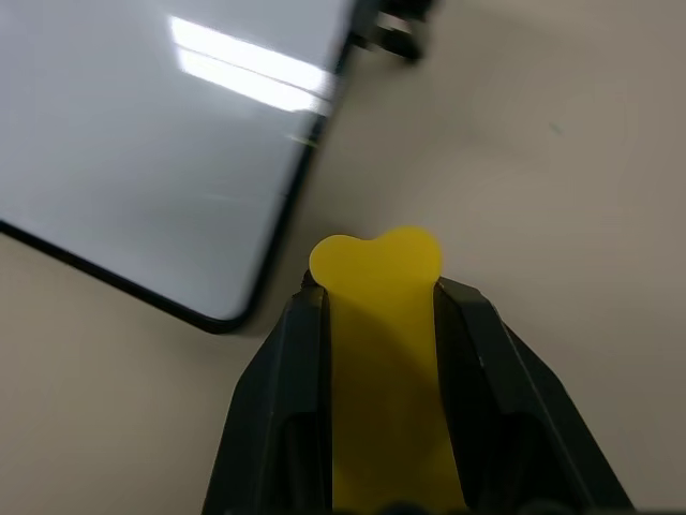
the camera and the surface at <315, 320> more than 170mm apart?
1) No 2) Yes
1)
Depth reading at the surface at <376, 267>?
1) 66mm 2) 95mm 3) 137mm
2)
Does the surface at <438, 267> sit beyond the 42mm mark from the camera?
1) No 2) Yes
2)
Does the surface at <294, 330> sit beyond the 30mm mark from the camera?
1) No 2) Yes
2)
